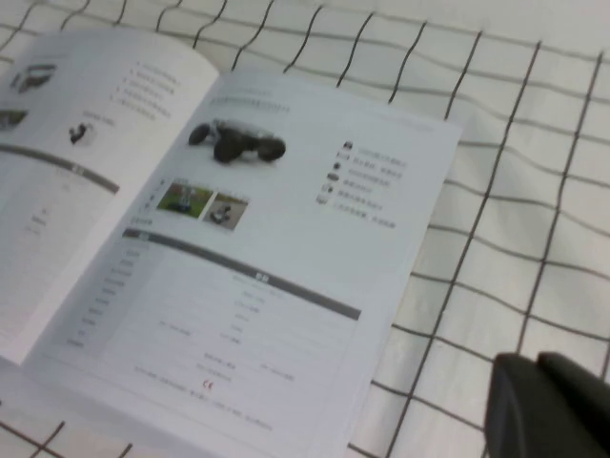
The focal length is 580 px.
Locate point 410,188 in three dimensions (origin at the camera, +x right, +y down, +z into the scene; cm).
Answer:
(7.9, -3.9, 42.7)

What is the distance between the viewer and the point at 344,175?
1.431ft

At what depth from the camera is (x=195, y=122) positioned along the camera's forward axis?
0.478m

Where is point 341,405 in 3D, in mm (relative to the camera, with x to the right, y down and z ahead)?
(23, 99, 348)

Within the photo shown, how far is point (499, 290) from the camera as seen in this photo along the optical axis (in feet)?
1.240

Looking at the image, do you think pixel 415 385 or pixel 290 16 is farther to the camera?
pixel 290 16

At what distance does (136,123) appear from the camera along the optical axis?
1.517ft

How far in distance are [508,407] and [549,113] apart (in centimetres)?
40.3

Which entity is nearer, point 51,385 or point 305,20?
point 51,385

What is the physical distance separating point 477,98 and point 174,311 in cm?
28.9

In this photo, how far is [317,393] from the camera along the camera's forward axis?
352 millimetres

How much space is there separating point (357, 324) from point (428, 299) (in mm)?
50

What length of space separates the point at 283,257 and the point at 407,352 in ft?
0.344

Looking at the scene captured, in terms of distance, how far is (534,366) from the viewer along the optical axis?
107 mm

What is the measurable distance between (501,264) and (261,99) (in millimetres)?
237

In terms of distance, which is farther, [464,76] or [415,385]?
[464,76]

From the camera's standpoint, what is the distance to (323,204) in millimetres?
422

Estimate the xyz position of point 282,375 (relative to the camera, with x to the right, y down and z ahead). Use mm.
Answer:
(-13, 83, 358)

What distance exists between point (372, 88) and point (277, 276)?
0.195 meters

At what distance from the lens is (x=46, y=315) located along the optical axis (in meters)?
0.389

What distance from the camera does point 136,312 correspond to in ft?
1.268
